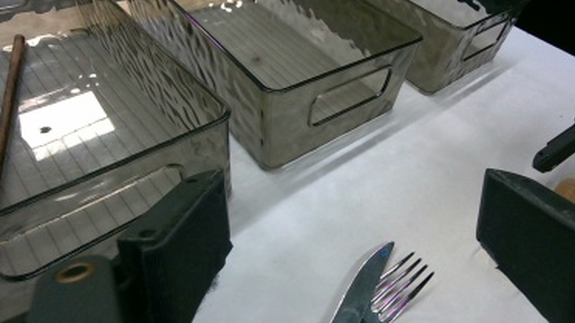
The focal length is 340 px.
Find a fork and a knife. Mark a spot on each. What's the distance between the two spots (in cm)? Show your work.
Fork: pixel (390, 300), depth ~ 20.4 cm
Knife: pixel (356, 300), depth ~ 19.6 cm
Gap in the image plane ~ 2.2 cm
Depth gap = 20.4 - 19.6 = 0.8 cm
Total distance = sqrt(gap in the image plane**2 + depth gap**2) = sqrt(2.2**2 + 0.8**2) = 2.3 cm
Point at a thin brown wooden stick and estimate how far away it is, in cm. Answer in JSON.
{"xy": [19, 39], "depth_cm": 29.5}
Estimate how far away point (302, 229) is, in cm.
22.7
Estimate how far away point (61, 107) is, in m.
0.26
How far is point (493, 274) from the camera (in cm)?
22.7
